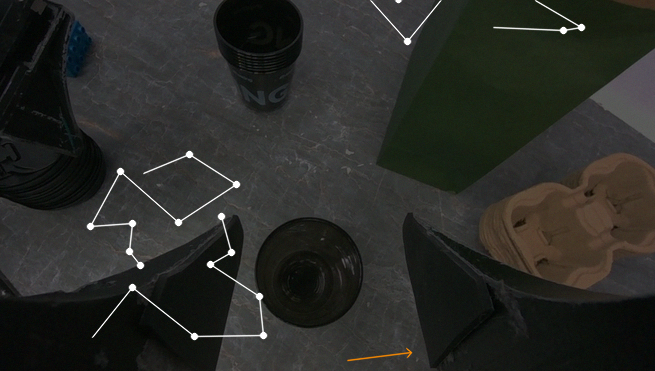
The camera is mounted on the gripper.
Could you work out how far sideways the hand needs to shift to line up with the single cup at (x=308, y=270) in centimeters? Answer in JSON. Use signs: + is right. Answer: {"right_cm": -1.7}
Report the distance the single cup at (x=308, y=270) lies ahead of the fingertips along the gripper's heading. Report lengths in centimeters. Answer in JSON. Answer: {"answer_cm": 7.5}
